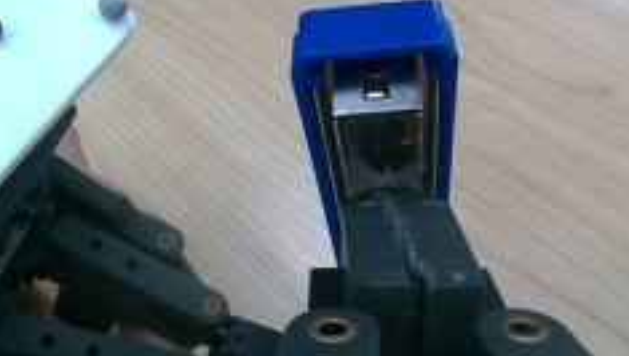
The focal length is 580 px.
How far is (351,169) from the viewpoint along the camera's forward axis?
0.367 feet

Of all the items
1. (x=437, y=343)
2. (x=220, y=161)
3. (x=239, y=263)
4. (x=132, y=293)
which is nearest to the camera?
(x=437, y=343)

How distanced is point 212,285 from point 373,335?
16.0cm

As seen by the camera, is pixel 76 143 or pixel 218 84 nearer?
pixel 76 143

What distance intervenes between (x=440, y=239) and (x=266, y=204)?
0.159 metres

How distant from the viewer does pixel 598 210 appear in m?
0.217

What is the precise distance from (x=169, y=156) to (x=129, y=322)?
11.8cm

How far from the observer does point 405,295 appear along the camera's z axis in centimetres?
7.8

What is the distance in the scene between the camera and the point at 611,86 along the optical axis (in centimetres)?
25.5

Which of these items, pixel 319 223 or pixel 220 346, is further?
pixel 319 223

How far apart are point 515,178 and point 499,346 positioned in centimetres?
17.6

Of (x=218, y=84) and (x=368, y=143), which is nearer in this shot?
(x=368, y=143)

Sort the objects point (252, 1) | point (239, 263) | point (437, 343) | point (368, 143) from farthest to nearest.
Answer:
point (252, 1), point (239, 263), point (368, 143), point (437, 343)

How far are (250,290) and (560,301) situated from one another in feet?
0.367

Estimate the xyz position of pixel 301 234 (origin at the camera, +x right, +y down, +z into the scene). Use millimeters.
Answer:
(-5, 22, 230)

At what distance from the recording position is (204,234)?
237 millimetres

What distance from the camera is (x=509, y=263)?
0.208 meters

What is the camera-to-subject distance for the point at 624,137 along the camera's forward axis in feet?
0.777

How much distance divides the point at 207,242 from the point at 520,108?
14.7cm

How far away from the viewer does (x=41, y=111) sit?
9.8 cm

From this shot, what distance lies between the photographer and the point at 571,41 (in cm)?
27.8

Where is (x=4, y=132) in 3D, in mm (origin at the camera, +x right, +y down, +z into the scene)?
(-48, -7, 93)

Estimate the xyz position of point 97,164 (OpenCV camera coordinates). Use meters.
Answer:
(-0.098, -0.006, 0.269)
